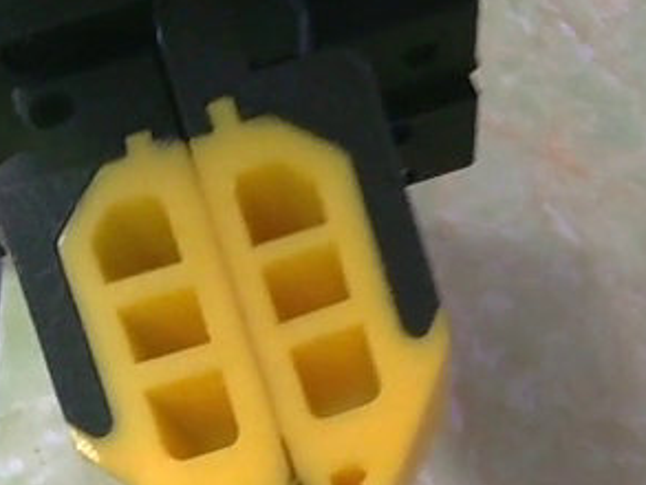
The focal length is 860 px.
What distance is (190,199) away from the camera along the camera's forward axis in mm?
114

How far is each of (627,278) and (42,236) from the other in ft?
1.142

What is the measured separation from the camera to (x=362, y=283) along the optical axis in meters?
0.112

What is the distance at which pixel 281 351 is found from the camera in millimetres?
111

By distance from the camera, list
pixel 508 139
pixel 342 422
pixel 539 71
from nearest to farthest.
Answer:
pixel 342 422, pixel 508 139, pixel 539 71

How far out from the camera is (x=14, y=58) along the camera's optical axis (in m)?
0.122

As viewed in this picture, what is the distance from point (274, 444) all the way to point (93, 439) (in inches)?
0.91

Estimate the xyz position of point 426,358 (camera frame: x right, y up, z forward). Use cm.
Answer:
(1.4, -1.5, 11.1)

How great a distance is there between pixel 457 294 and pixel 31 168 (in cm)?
30.4

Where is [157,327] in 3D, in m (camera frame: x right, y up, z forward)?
(-0.022, -0.011, 0.115)

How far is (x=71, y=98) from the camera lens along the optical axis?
12.3 cm

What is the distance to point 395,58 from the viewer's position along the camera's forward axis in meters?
0.148

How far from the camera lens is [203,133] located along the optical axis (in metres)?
0.115

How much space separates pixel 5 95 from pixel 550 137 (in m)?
0.384

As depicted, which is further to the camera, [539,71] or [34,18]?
[539,71]

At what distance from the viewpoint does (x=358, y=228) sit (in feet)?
0.370

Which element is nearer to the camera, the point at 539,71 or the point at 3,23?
the point at 3,23

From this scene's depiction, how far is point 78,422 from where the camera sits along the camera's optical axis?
0.360 ft

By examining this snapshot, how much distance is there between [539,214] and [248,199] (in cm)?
34.0

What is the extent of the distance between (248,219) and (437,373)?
0.032m

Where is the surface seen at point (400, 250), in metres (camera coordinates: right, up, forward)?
(0.010, -0.001, 0.113)

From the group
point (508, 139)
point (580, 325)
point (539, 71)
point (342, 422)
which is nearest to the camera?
point (342, 422)

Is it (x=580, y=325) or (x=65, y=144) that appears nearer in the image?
(x=65, y=144)
